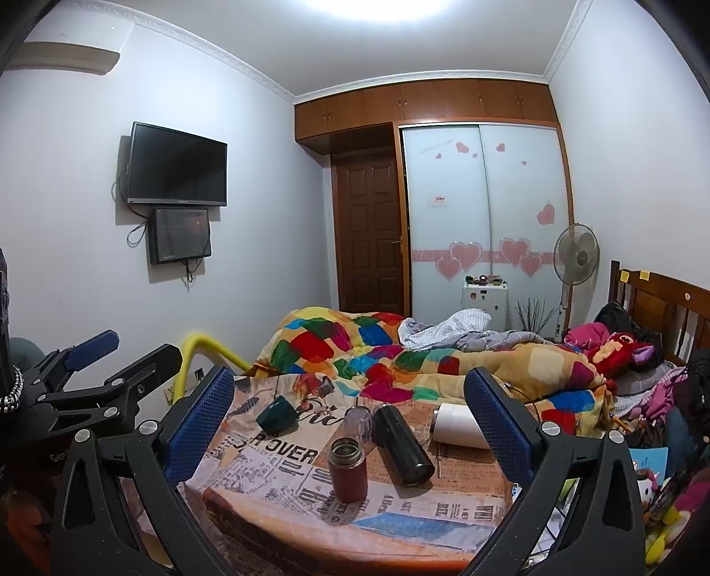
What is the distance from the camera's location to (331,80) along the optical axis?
2047 millimetres

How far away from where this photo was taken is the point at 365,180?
2986 mm

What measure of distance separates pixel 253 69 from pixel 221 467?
2.631 m

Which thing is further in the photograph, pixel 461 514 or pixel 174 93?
pixel 174 93

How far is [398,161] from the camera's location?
2195mm

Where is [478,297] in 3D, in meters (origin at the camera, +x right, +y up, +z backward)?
(0.982, -0.037, -1.880)

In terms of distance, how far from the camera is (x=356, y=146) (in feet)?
9.156

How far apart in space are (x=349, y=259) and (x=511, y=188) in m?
1.987

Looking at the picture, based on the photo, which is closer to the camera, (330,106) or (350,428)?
(350,428)

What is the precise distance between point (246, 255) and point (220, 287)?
0.357m

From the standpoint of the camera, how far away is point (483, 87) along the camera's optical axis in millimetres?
1725

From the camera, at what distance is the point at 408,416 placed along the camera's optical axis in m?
0.701

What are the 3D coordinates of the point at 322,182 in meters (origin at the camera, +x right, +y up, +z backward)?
(-0.289, 1.336, -3.133)

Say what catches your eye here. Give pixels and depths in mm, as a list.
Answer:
- upright maroon flask (347, 468): 345 mm

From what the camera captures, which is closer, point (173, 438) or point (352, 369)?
point (173, 438)

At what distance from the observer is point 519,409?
0.085 m

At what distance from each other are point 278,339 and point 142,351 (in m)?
0.779

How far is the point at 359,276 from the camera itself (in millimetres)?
3246
